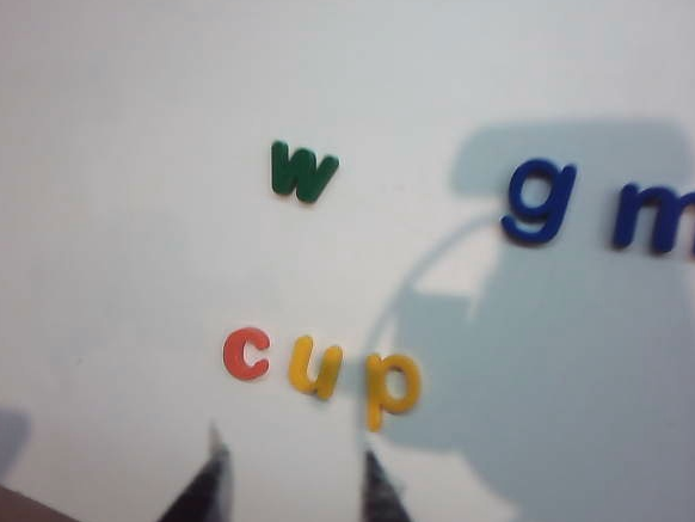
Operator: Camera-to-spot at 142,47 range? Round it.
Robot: approximately 28 cm
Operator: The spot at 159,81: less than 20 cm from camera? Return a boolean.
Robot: false
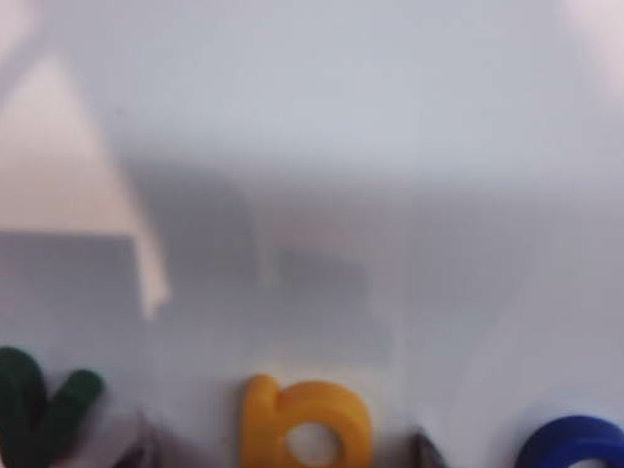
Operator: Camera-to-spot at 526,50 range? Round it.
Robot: approximately 7 cm
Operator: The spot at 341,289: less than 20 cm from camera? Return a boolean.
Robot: true
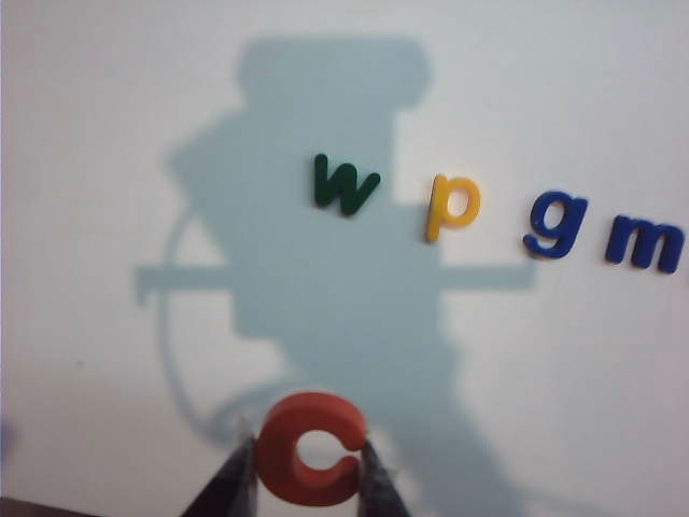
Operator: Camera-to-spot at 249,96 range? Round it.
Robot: approximately 23 cm
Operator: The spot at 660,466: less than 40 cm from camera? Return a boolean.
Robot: true
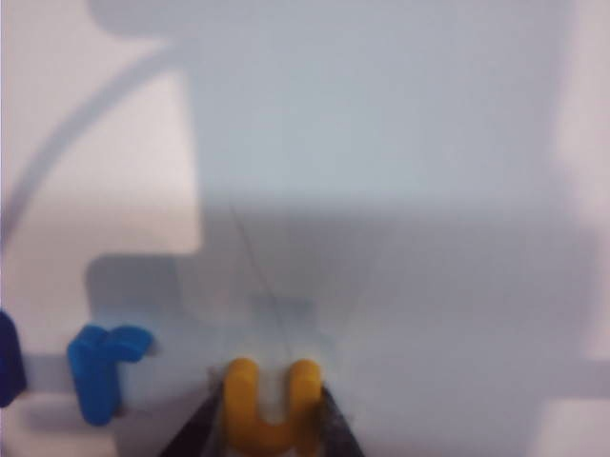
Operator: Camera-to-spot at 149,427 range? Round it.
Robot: approximately 11 cm
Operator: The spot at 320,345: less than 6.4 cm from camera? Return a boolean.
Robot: false
